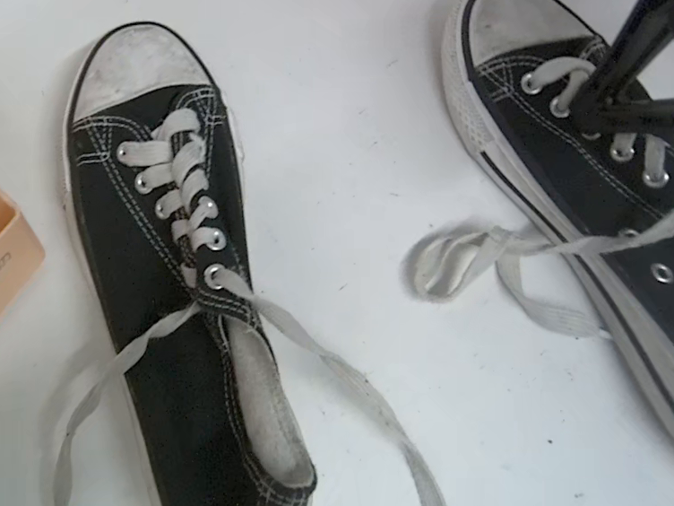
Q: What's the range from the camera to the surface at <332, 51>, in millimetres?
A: Somewhere near 353 mm.
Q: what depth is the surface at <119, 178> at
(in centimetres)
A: 26.9 cm, roughly.
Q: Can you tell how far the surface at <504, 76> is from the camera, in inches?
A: Looks like 12.7 in.
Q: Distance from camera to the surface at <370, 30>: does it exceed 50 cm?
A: no
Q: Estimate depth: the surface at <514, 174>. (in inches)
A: Estimated at 12.5 in.
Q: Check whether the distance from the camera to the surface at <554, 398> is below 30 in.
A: yes
